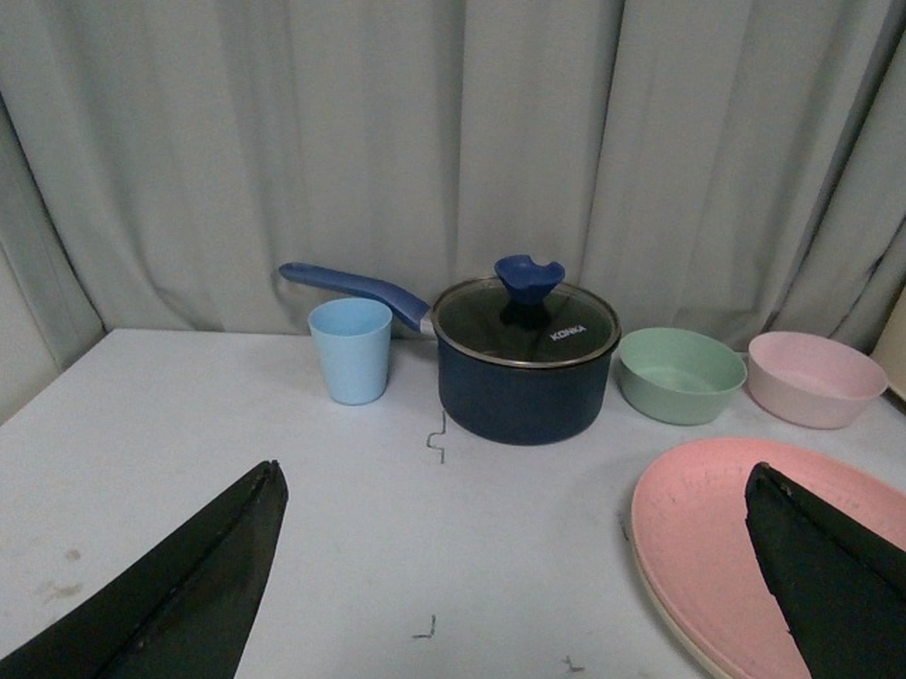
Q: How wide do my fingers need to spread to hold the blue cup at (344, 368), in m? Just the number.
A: 0.065
